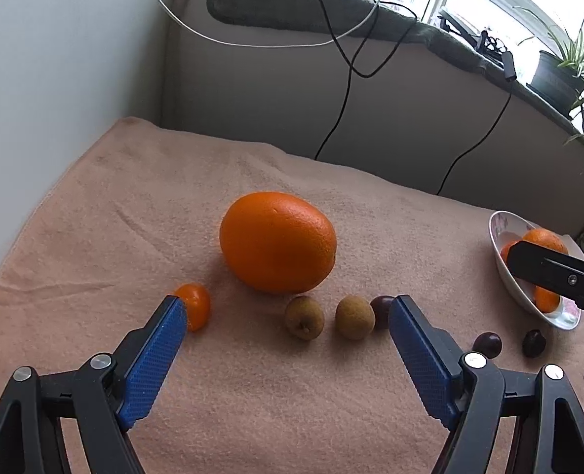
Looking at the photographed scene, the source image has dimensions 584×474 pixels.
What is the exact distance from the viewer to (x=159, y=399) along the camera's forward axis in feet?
0.437

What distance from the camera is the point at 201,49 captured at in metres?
0.358

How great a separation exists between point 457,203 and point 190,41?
44.1cm

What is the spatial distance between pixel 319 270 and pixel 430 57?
1.242 feet

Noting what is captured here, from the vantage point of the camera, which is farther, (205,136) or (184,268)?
(205,136)

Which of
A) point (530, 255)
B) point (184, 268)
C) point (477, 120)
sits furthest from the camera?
point (477, 120)

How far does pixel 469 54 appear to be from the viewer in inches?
13.69

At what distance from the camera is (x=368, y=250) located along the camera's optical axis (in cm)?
25.4

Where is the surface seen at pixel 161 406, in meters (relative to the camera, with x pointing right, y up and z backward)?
(-0.068, -0.090, -0.131)

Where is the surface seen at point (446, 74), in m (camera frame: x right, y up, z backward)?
(0.237, 0.243, -0.370)

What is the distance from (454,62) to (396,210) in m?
0.278

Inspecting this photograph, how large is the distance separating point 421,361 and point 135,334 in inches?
3.57

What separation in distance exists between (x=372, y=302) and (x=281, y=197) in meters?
0.098

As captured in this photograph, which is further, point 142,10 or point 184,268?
point 142,10

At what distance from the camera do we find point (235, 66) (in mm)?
376

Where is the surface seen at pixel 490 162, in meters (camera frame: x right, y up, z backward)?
(0.381, 0.136, -0.477)

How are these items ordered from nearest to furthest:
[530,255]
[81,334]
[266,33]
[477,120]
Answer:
[530,255] → [81,334] → [266,33] → [477,120]

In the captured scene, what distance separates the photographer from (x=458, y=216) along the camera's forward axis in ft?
1.130

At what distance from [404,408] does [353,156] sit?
1.279ft

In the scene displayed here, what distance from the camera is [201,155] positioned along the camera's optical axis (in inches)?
11.16

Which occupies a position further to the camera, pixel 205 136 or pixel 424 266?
pixel 205 136

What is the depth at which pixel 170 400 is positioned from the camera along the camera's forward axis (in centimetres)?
13.5

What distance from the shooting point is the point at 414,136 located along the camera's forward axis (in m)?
0.444
